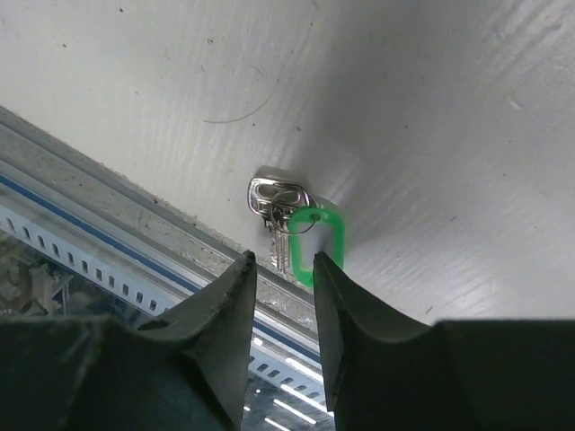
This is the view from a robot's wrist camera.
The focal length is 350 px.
The separation between the fingertips and the green-tagged key at (323,238) measures 2 centimeters.
With respect to the fingers, the metal rail at (108,193) is located on the left.
The image puts the metal rail at (108,193) at a depth of 18 centimeters.
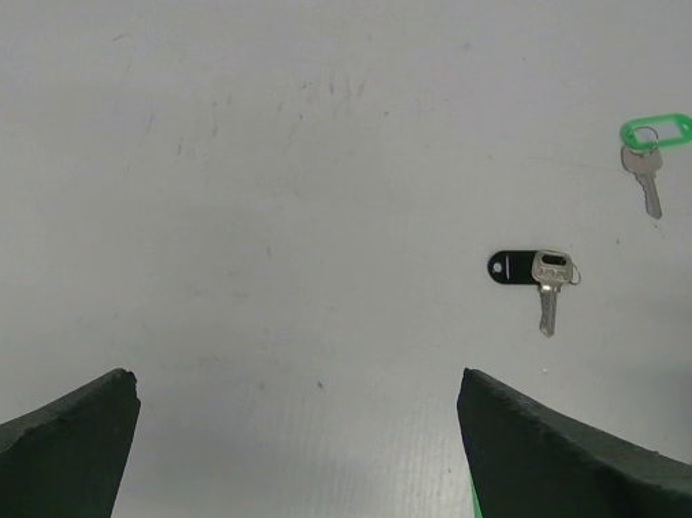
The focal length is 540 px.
The separation between the fingertips and the black-tagged key at (517,268) measures 23 centimeters.
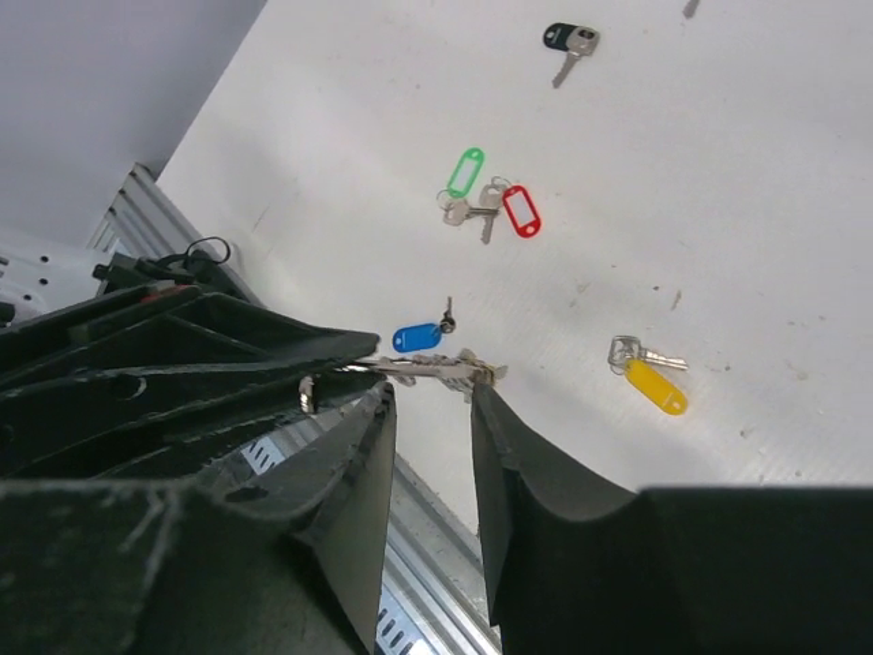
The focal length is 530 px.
The separation between the fingertips and the red tag at (521,210) measures 32 centimeters.
